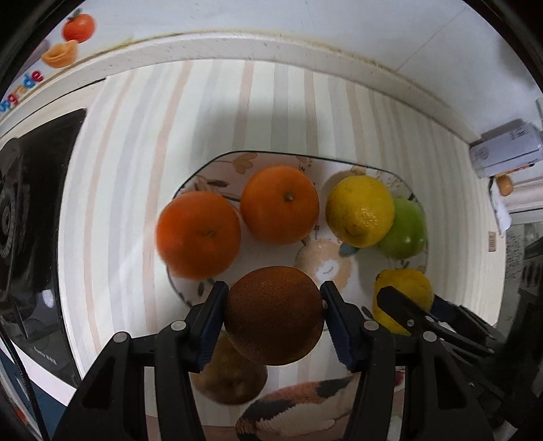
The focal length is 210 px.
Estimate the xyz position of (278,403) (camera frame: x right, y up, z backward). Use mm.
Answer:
(7, -205, -183)

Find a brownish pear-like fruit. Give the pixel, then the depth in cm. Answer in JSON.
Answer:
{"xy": [231, 377], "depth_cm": 12.8}

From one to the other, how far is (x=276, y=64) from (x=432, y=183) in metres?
0.28

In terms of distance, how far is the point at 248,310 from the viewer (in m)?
0.09

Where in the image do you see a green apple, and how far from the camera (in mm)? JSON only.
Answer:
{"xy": [406, 232], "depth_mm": 165}

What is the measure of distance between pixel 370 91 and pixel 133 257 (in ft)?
1.23

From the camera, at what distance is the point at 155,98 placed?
18.2 cm

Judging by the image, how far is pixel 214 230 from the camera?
13.0 centimetres

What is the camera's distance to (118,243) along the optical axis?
0.551 feet

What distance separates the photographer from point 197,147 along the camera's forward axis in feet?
0.62

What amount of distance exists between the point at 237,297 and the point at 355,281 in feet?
0.48

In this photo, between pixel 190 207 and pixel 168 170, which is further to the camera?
pixel 168 170

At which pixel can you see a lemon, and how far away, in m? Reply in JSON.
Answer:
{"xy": [360, 210], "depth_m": 0.148}

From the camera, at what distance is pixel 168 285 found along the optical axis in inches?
6.90

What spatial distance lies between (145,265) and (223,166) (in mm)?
120

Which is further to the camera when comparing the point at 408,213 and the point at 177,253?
the point at 408,213

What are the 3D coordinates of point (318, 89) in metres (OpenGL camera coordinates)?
(0.059, 0.183, -0.221)

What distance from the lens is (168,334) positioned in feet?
0.23

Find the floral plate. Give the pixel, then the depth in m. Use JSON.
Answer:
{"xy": [217, 163], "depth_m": 0.167}

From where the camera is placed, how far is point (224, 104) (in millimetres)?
197

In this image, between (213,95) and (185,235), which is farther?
(213,95)
